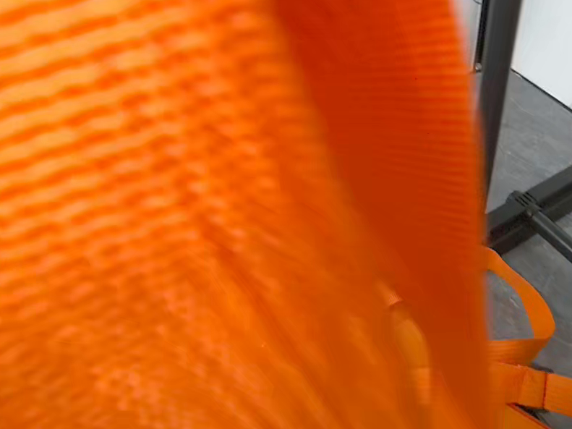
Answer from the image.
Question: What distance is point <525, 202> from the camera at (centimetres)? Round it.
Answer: 48 centimetres

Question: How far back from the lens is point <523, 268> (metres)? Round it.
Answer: 0.47 metres

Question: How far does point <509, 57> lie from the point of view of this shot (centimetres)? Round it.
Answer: 34 centimetres

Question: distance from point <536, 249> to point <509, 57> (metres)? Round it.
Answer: 0.23 metres

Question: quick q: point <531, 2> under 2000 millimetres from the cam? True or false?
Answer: true

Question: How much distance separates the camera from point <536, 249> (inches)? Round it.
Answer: 19 inches

